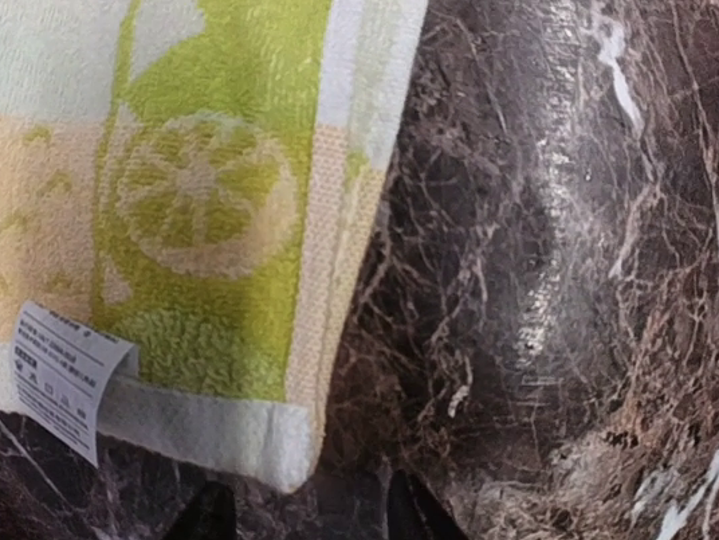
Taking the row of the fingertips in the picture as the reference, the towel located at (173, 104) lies above it.
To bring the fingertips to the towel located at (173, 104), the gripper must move 3 cm left, 8 cm up and 3 cm forward.
